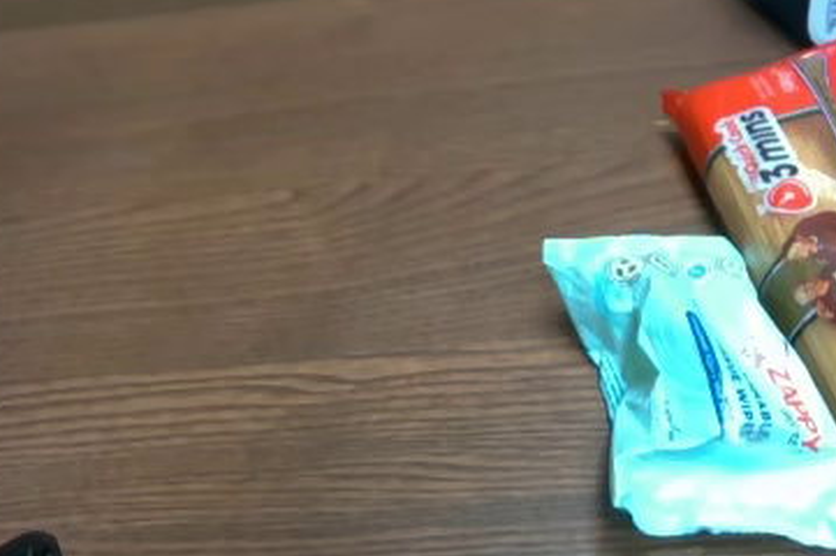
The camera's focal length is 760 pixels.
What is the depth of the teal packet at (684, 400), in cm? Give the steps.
Real span ≈ 6.8 cm
Edges: (611, 421), (805, 366)
Span in pixels = √((805 − 611)² + (421 − 366)²) = 202 px
Depth = focal length × real span ÷ span in pixels = 760 × 6.8 ÷ 202 = 25.6 cm
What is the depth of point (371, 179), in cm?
39.5
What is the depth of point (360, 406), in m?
0.290
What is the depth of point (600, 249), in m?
0.292
